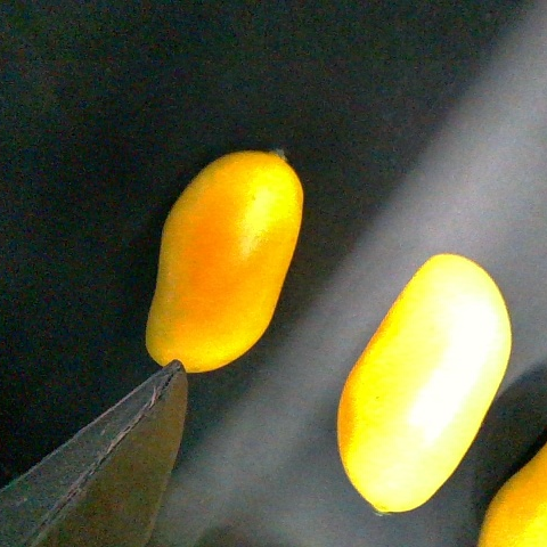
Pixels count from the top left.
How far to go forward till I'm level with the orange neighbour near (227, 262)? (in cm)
10.5 cm

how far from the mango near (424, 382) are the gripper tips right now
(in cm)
9.3 cm

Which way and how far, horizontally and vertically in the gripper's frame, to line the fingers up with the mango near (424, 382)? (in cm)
Right by 2.9 cm, down by 6.0 cm

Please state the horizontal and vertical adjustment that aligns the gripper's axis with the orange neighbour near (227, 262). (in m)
Left by 0.057 m, down by 0.027 m

